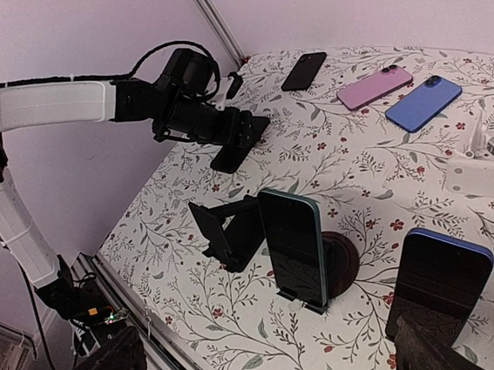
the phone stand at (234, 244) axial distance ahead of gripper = 276 mm
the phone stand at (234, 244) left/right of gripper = Left
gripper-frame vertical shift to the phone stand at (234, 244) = Down 151 mm
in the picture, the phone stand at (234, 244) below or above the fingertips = Above
